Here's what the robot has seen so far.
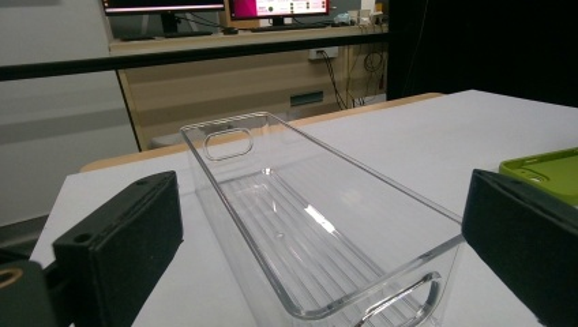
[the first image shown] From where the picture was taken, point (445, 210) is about 15.2 cm away.
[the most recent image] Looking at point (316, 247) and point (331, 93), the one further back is point (331, 93).
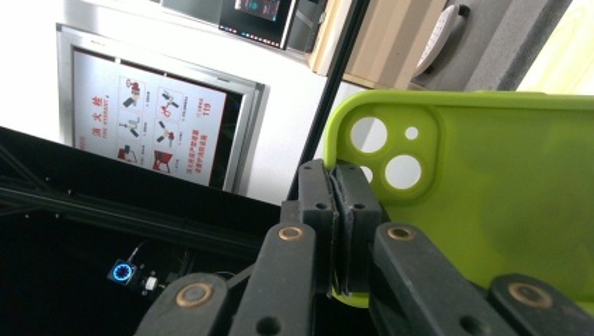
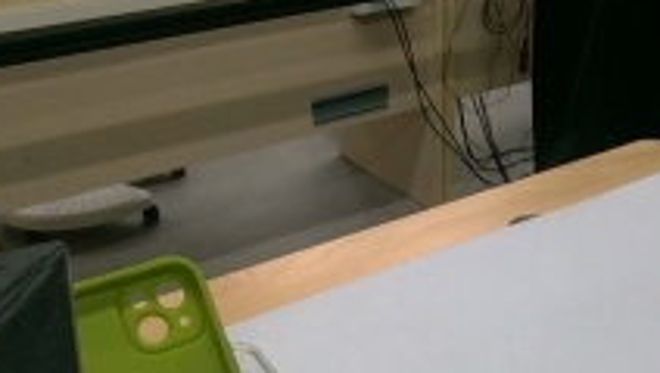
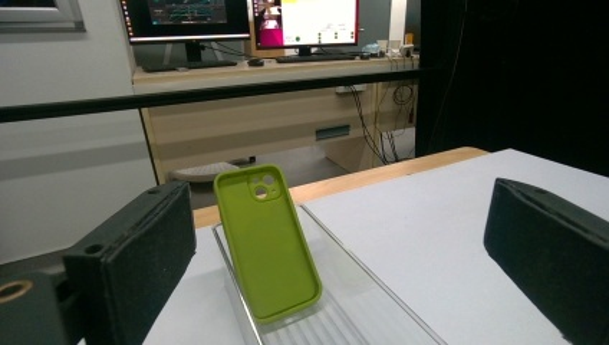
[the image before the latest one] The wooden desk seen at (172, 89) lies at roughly 147.0 cm from the camera.
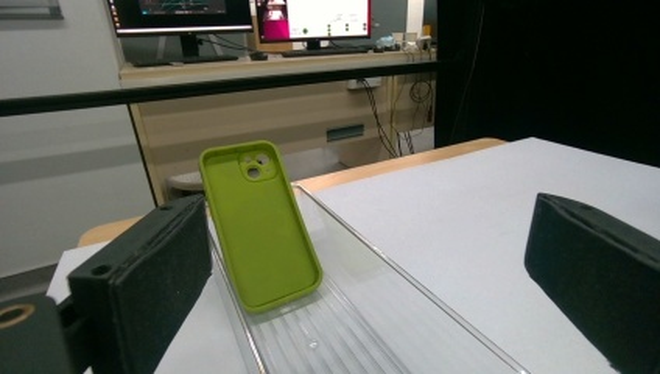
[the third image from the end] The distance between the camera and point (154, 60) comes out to 142.8 cm.
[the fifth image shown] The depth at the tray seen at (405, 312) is 27.4 cm.
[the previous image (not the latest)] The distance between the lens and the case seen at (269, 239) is 31.7 cm.
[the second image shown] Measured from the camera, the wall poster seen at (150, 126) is 131.2 cm away.
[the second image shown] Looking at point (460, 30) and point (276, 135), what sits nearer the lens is point (276, 135).
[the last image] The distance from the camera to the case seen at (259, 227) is 30.2 cm.
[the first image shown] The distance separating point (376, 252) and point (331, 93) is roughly 165.1 cm.
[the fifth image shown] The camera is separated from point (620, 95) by 103.2 cm.
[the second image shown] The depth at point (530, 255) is 9.9 cm.
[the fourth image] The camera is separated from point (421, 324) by 19.6 cm.
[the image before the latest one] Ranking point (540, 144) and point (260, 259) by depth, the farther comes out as point (540, 144).
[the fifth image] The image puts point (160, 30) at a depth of 155.0 cm.
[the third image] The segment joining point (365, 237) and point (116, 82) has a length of 97.8 cm.
